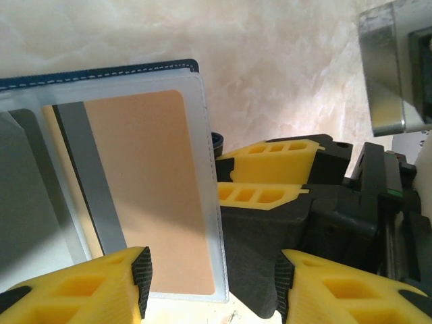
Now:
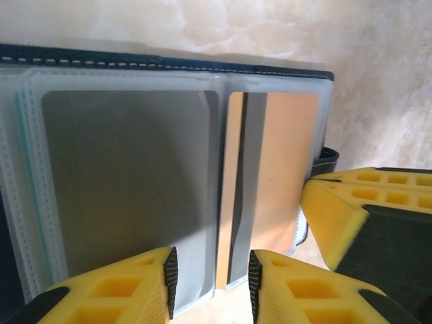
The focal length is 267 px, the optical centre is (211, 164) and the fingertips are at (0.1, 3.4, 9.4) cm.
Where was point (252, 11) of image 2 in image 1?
[104, 18]
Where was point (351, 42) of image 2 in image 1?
[235, 33]
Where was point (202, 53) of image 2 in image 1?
[52, 65]
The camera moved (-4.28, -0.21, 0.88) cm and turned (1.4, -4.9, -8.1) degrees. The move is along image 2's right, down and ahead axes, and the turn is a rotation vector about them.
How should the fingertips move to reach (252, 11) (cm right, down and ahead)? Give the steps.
In image 1: (104, 18)
Lens distortion: small
Without the rotation = (104, 18) rotated by (-1.4, 4.9, 8.1) degrees = (151, 19)
Disparity in x = 151 - 252 = -101 px
Pixels from centre = 151 - 211 = -60 px
Depth = (focal length · move right - pixels from centre · move ahead) / disparity = (267 · (-4.28) - (-60) · 0.88) / (-101) = (-1142.76 - (-52.8)) / (-101) = -1089.96 / (-101) = 10.8 cm
Right of the camera = (x - centre x) · depth / focal length = (252 - 211) · 10.8 / 267 = 1.7 cm
Down from the camera = (y - centre y) · depth / focal length = (11 - 164) · 10.8 / 267 = -6.2 cm
Offset = (right, down, depth) - fingertips = (1.7, -6.2, 10.8) - (0.1, 3.4, 9.4) = (1.6, -9.6, 1.4) cm
If I closed now, would that point be between the fingertips? no
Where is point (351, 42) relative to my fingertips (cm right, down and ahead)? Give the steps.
In image 1: (235, 33)
Lens distortion: small
Without the rotation = (235, 33) rotated by (-1.4, 4.9, 8.1) degrees = (276, 45)
Disparity in x = 276 - 351 = -75 px
Pixels from centre = 276 - 211 = 65 px
Depth = (focal length · move right - pixels from centre · move ahead) / disparity = (267 · (-4.28) - 65 · 0.88) / (-75) = (-1142.76 - 57.2) / (-75) = -1199.96 / (-75) = 16.0 cm
Right of the camera = (x - centre x) · depth / focal length = (351 - 211) · 16.0 / 267 = 8.4 cm
Down from the camera = (y - centre y) · depth / focal length = (42 - 164) · 16.0 / 267 = -7.3 cm
Offset = (right, down, depth) - fingertips = (8.4, -7.3, 16.0) - (0.1, 3.4, 9.4) = (8.3, -10.7, 6.6) cm
If I closed now, would that point be between the fingertips? no
